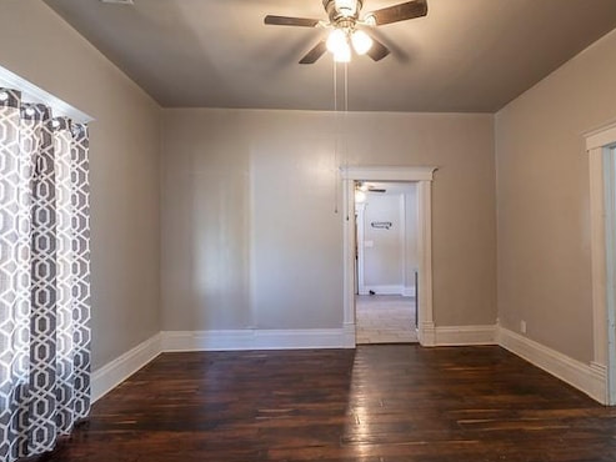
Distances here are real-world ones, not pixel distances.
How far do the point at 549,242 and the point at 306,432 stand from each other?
110 inches

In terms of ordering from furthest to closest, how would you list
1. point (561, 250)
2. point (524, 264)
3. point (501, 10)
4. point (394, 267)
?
point (394, 267)
point (524, 264)
point (561, 250)
point (501, 10)

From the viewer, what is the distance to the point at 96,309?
125 inches

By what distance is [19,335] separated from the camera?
2267 mm

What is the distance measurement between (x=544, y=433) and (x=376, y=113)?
3.59 metres

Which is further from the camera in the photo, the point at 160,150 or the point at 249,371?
the point at 160,150

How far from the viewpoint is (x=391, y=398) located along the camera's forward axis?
2962mm

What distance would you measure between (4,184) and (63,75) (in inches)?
41.0

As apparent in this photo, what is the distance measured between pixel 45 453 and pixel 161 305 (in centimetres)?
217

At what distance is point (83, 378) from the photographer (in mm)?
2747

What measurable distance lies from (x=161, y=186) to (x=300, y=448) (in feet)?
10.9

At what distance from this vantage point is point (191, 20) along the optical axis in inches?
106

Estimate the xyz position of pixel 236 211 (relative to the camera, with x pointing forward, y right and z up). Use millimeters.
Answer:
(4531, -823, 227)

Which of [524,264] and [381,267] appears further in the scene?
[381,267]

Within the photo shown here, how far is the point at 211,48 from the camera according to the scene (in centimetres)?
308

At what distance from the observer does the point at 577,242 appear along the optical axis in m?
3.04

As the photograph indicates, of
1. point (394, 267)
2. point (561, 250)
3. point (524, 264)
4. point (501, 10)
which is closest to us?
point (501, 10)

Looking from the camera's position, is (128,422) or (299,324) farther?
(299,324)

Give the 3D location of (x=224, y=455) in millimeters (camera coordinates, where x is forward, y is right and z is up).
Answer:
(2280, -492, -1342)

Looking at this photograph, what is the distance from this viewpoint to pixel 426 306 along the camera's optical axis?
176 inches

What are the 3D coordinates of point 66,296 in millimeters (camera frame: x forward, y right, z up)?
(2641, -1591, -438)

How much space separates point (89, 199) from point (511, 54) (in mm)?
3536

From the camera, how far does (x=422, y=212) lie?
14.9 feet
